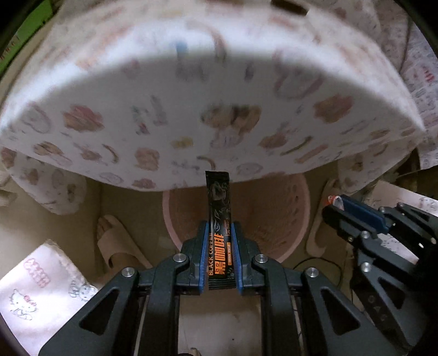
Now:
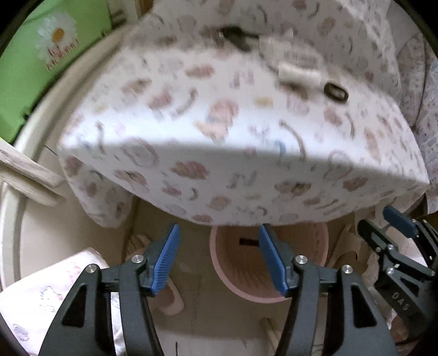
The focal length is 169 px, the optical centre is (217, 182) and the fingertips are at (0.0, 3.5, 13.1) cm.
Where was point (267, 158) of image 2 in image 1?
[159, 68]
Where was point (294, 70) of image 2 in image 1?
out of view
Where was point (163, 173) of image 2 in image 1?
[64, 133]
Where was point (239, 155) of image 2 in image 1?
[117, 76]
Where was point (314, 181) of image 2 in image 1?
[263, 102]
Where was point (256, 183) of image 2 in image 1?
[171, 117]
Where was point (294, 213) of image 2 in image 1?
[254, 163]
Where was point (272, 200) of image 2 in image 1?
[211, 145]
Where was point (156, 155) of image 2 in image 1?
[42, 112]
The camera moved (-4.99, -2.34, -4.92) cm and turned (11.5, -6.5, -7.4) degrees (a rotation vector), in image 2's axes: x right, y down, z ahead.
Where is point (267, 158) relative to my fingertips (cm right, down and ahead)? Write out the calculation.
Match in image 1: (159, 68)
Lens distortion: too large to triangulate
Depth ≈ 12.1 cm
Right of the camera = (x − centre x) × depth / focal length = (267 − 217) × 12.1 / 169 = 3.6 cm
Down from the camera = (y − centre y) × depth / focal length = (158 − 182) × 12.1 / 169 = -1.7 cm
Offset = (right, down, depth) − fingertips = (3.6, -1.7, 12.1) − (0.0, 3.5, 13.1) = (3.6, -5.2, -1.0) cm
Is that point where the fingertips would close? no
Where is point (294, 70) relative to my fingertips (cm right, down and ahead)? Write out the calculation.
Match in image 1: out of view, so can't triangulate
Depth ≈ 13.5 cm
Right of the camera ≈ 8.0 cm
Down from the camera ≈ -11.8 cm
Offset = (right, down, depth) − fingertips = (8.0, -11.8, 13.5) − (0.0, 3.5, 13.1) = (8.0, -15.3, 0.4) cm
Is that point where the fingertips would close? no
